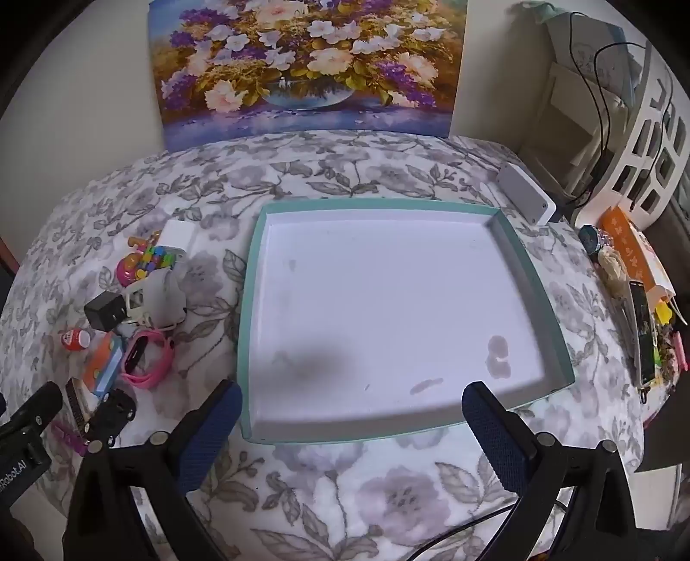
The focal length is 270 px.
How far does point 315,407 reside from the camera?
0.192 metres

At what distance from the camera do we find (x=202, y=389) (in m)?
0.193

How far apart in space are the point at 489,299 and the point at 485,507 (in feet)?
0.661

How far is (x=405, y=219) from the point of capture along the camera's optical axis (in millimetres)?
295

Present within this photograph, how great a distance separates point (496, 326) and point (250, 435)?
23.9 cm

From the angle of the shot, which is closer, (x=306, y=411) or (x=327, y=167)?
(x=306, y=411)

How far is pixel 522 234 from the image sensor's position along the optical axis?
309 millimetres

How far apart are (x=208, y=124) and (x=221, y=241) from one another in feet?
1.057

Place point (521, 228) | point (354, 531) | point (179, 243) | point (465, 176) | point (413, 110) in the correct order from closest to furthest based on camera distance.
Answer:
1. point (354, 531)
2. point (179, 243)
3. point (521, 228)
4. point (465, 176)
5. point (413, 110)

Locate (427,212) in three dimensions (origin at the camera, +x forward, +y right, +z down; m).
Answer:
(0.288, 0.090, -0.107)

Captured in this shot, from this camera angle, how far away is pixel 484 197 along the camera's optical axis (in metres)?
0.342

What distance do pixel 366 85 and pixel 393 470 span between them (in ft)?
1.797

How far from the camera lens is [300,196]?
0.309m

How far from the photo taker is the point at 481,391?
0.286 ft

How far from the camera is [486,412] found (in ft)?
0.261

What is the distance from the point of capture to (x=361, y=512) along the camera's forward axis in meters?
0.153

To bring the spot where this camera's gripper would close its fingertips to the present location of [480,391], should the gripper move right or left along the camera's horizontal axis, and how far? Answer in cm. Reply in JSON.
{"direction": "right", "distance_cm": 4.8}

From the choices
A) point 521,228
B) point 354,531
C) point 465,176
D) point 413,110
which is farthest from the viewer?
point 413,110

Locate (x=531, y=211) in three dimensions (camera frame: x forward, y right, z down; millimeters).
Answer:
(316, 275, -141)

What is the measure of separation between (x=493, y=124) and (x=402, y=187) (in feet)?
1.300

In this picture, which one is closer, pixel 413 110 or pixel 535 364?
pixel 535 364

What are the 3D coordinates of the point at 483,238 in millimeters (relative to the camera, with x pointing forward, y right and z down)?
(293, 166, -81)

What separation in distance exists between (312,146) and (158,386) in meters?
0.402

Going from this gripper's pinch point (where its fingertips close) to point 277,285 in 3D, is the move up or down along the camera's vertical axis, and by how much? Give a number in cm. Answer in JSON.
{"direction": "up", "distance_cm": 5.4}

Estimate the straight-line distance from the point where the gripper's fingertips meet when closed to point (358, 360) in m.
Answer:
0.084

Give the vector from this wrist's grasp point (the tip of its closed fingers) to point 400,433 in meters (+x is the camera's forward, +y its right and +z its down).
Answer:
(0.046, 0.036, 0.058)

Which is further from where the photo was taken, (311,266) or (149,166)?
(149,166)
